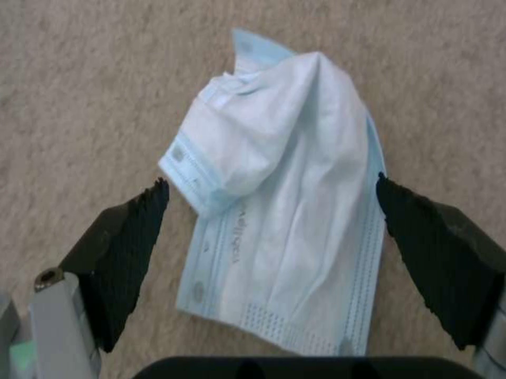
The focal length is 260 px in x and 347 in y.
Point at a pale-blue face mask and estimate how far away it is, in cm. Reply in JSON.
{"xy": [274, 158], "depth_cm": 11.2}
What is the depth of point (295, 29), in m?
0.138
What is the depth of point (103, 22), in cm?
16.1
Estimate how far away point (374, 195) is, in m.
0.118
